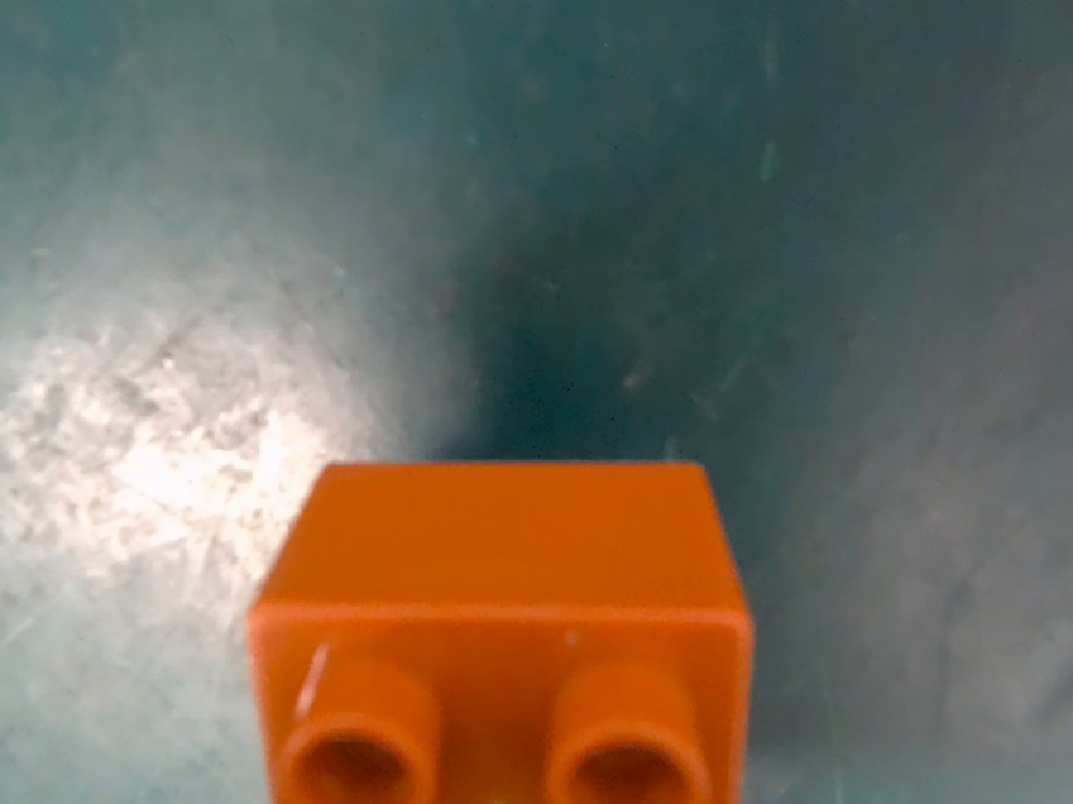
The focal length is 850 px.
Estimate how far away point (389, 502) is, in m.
0.068
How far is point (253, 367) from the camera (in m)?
0.092
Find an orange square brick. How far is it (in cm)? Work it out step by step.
Location: (501, 621)
Edge pixels: (267, 755), (742, 755)
Size in the image = 742 − 267 = 475 px
Physical size ≈ 3.2 cm
Distance = focal length × physical size ÷ size in the image = 850 × 3.2 ÷ 475 = 5.7 cm
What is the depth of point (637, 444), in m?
0.092
